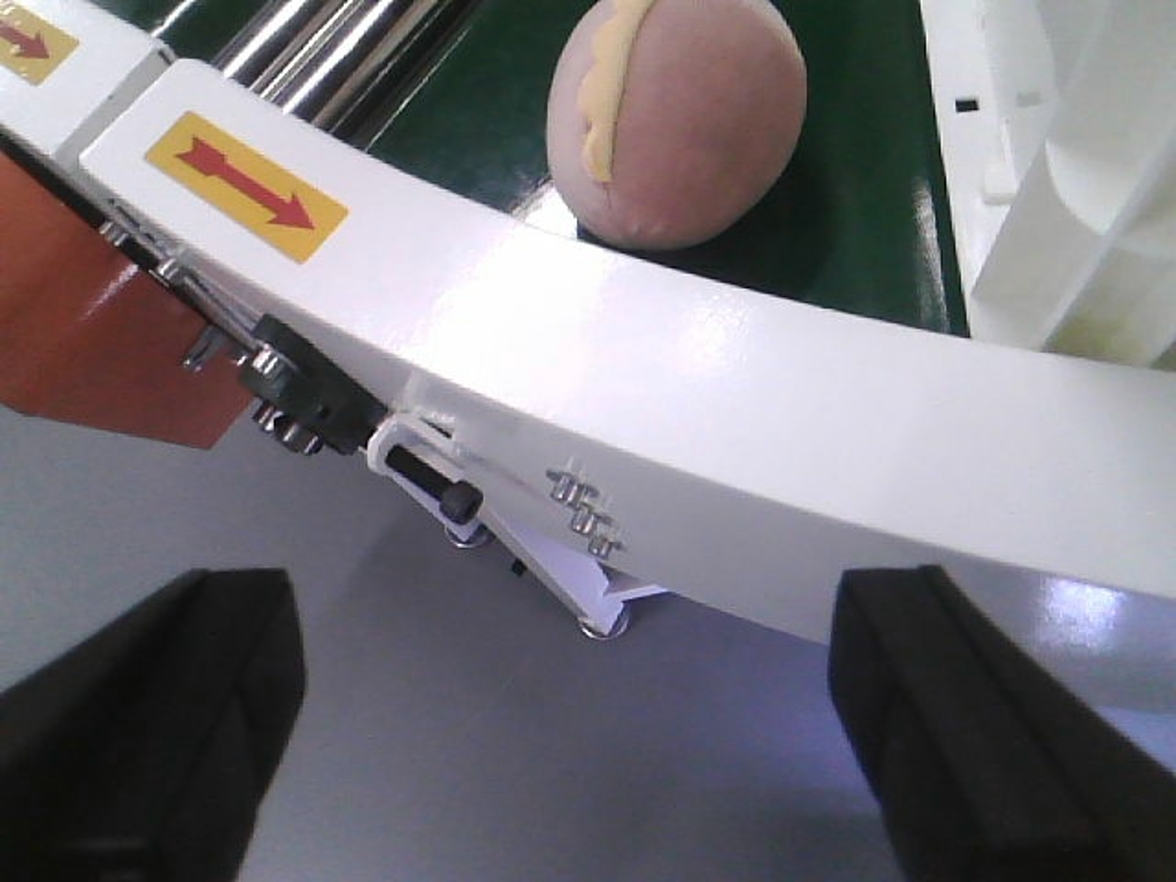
Estimate the distance between the camera and the yellow sticker at (197, 155).
32.8 cm.

Give your best guess for how wide the yellow sticker at (197, 155) is.
2.4 cm.

